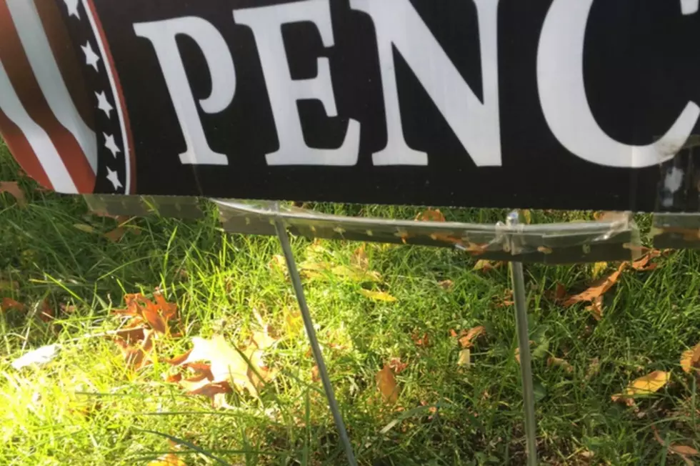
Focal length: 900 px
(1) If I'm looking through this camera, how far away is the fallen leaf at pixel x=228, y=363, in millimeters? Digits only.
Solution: 914
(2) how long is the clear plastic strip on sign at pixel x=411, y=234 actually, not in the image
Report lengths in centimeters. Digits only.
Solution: 37.5
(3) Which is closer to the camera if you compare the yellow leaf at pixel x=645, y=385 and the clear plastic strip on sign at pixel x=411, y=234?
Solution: clear plastic strip on sign
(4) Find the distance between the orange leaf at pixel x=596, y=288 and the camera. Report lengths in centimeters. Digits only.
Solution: 87.8
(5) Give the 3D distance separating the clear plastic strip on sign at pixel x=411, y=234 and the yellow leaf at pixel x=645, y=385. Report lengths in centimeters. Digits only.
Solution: 32.4
